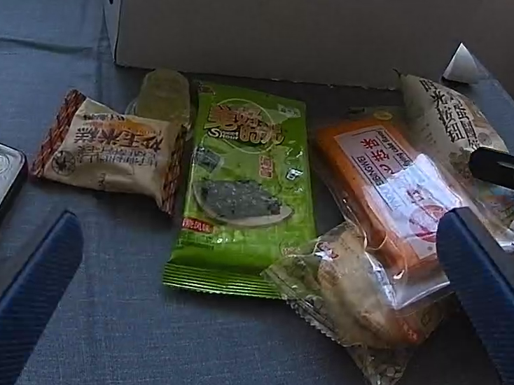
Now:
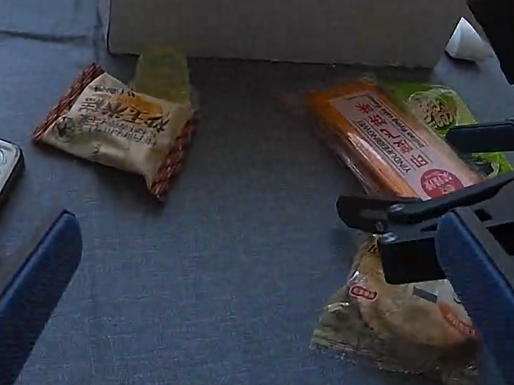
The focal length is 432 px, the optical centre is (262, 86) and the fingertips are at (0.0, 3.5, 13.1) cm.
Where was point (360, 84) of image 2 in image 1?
[370, 122]
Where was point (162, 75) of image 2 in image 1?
[163, 99]
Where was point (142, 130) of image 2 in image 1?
[141, 153]
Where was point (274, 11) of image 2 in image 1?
[276, 34]
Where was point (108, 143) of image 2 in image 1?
[113, 170]
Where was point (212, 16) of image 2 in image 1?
[216, 35]
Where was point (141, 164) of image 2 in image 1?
[149, 186]
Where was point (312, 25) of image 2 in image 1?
[314, 47]
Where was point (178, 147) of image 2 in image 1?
[174, 163]
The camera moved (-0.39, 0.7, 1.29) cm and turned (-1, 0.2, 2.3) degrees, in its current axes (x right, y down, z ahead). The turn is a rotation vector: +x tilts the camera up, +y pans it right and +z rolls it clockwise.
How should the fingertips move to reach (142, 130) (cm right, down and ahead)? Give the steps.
Same point in image 1: (141, 153)
Lens distortion: too large to triangulate
Depth by eye: about 21.0 cm
Right of the camera: about -6.0 cm
Down from the camera: about 2.2 cm
Offset = (right, down, depth) - fingertips = (-6.0, 2.2, 21.0) - (0.0, 3.5, 13.1) = (-6.0, -1.3, 7.9) cm
Between the fingers? no
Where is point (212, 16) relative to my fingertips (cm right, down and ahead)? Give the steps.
Same point in image 1: (216, 35)
Lens distortion: small
Without the rotation = (216, 35) rotated by (1, -0.2, -2.3) degrees = (212, 29)
Parallax in y = 29 - 16 = 13 px
Pixels from centre = 29 - 86 = -57 px
Depth = (focal length * move down - pixels from centre * move ahead) / parallax = (432 * 0.7 - (-57) * 1.29) / 13 = (302.4 - (-73.53)) / 13 = 375.93 / 13 = 28.9 cm
Right of the camera = (x - centre x) * depth / focal length = (212 - 262) * 28.9 / 432 = -3.3 cm
Down from the camera = (y - centre y) * depth / focal length = (16 - 86) * 28.9 / 432 = -4.7 cm
Offset = (right, down, depth) - fingertips = (-3.3, -4.7, 28.9) - (0.0, 3.5, 13.1) = (-3.3, -8.2, 15.8) cm
Between the fingers? no
